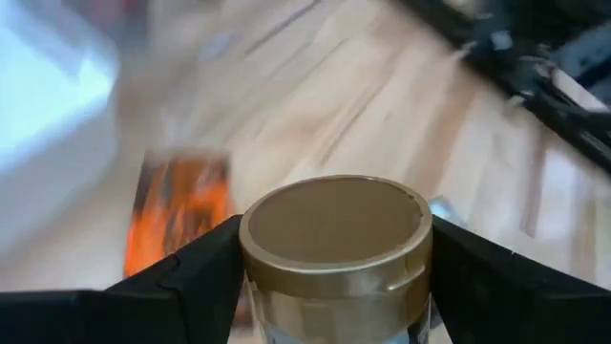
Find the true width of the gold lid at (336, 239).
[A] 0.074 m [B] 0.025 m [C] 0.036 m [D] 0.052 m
D

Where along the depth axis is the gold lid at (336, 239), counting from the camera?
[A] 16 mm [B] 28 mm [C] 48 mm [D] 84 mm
D

